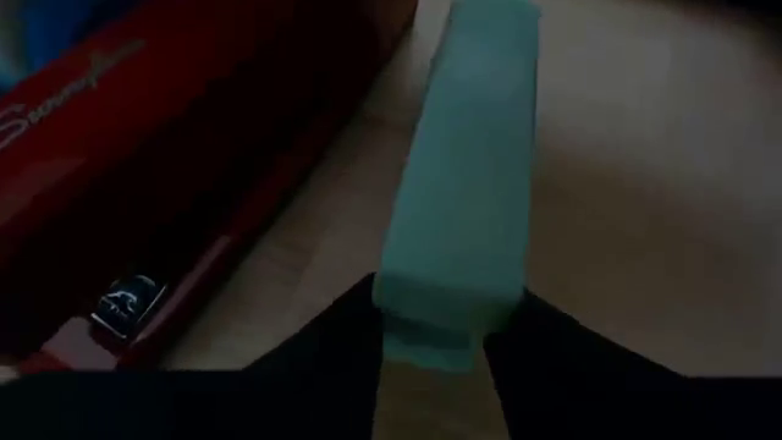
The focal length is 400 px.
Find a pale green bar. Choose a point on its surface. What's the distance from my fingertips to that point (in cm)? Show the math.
Where the fingertips would meet: at (430, 289), depth: about 10.9 cm
Pale green bar: at (464, 209), depth: about 8.2 cm
Forward = object depth - fingertip depth = 8.2 - 10.9 = -2.7 cm
Right of the fingertips: about 0.5 cm
Down from the fingertips: about -2.1 cm
Distance = sqrt(forward^2 + right^2 + down^2) = sqrt((-2.7)^2 + 0.5^2 + (-2.1)^2) = 3.5 cm
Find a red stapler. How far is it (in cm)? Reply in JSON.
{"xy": [135, 159], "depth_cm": 8.9}
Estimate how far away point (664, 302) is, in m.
0.133
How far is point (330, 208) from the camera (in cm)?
14.6
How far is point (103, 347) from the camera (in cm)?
11.6
